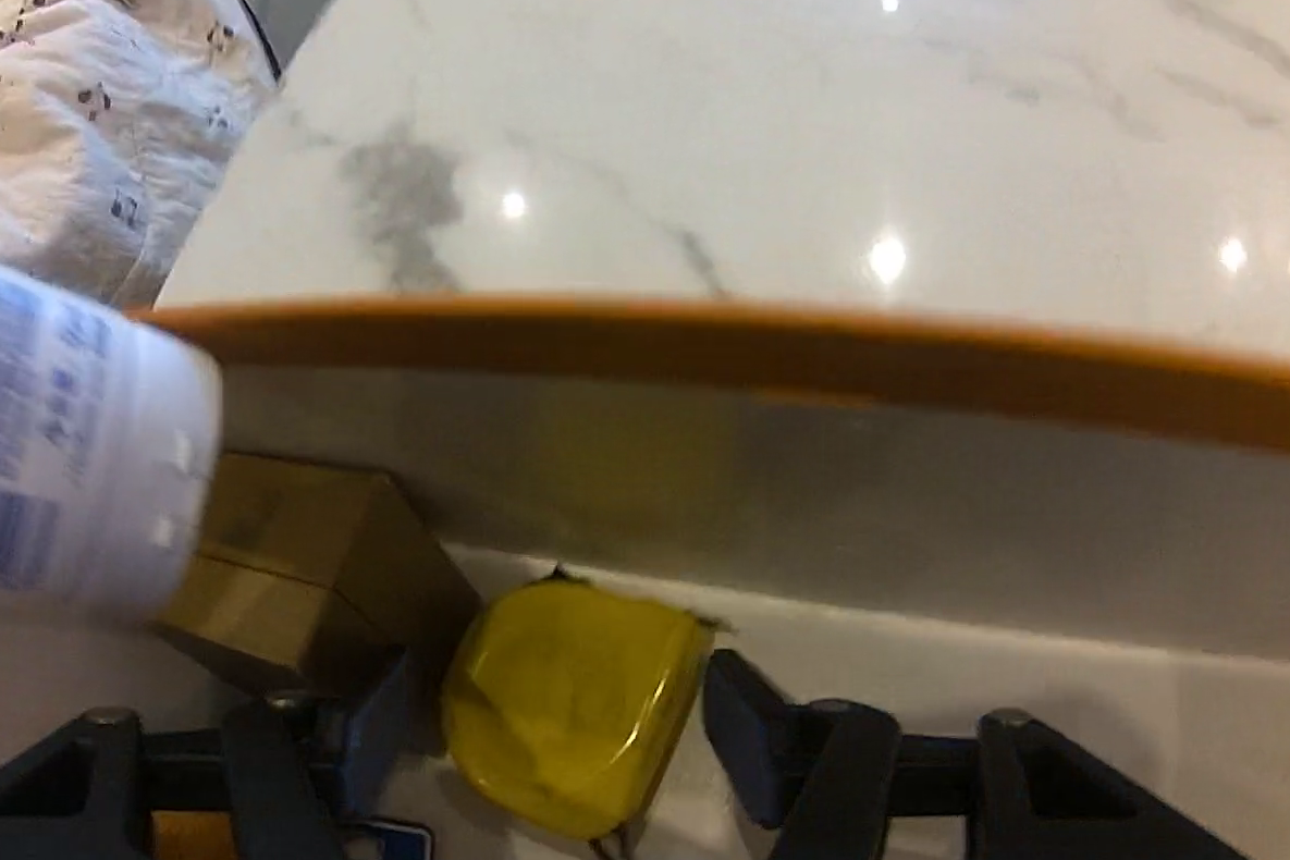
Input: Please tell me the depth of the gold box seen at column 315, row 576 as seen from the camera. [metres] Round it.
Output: About 0.15 m from the camera.
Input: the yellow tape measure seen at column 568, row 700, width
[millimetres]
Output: About 52 mm across.
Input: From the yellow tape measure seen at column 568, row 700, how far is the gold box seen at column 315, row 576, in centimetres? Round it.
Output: 6 cm or so.
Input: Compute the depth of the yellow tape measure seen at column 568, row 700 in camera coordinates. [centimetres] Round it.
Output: Estimated at 16 cm.
